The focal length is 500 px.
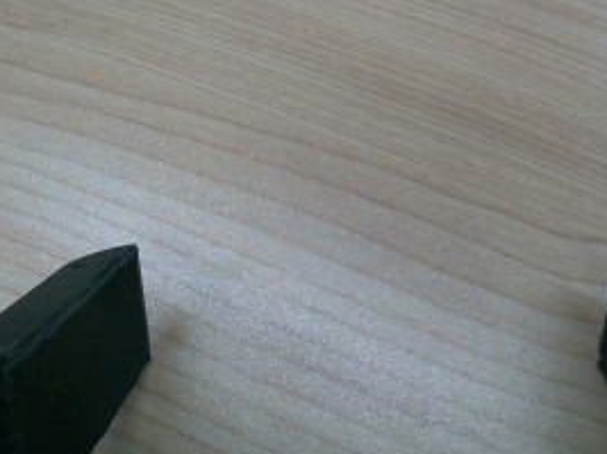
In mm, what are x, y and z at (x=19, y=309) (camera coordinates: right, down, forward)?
(-36, 11, 65)

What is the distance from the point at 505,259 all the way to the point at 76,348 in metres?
0.084

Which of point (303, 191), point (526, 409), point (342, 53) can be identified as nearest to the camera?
point (526, 409)

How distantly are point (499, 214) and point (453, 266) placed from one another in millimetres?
17

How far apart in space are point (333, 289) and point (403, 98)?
5.5 centimetres

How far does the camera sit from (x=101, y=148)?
12.4cm

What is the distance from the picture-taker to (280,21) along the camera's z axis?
142mm

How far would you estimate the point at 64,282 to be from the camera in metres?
0.072

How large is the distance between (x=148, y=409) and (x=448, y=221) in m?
0.073

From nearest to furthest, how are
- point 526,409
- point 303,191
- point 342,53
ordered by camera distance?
point 526,409 → point 303,191 → point 342,53

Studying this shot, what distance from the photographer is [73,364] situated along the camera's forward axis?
0.066m

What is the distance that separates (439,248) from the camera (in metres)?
0.107

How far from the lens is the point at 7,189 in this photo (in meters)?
0.120

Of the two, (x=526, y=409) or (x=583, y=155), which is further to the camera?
(x=583, y=155)

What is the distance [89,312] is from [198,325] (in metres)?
0.035

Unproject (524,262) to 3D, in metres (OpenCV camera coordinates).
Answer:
(0.048, 0.008, 0.105)

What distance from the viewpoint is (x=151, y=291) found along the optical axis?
4.19 inches

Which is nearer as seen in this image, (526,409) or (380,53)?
(526,409)

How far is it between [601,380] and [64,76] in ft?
0.484

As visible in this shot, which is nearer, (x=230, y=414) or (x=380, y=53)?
(x=230, y=414)

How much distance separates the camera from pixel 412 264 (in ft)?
0.347

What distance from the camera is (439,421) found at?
91mm

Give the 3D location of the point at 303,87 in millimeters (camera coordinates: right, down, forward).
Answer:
(0, -37, 131)
